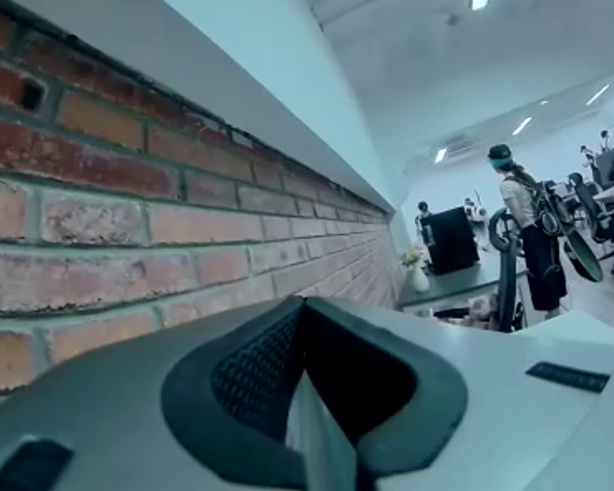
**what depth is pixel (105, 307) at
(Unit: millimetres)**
Approximately 200 mm.

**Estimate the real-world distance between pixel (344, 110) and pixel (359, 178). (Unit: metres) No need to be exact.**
About 0.40 m apart.

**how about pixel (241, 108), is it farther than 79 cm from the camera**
no

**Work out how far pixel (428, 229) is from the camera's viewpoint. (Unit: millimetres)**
1937 mm or so.

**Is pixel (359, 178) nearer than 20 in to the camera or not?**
no

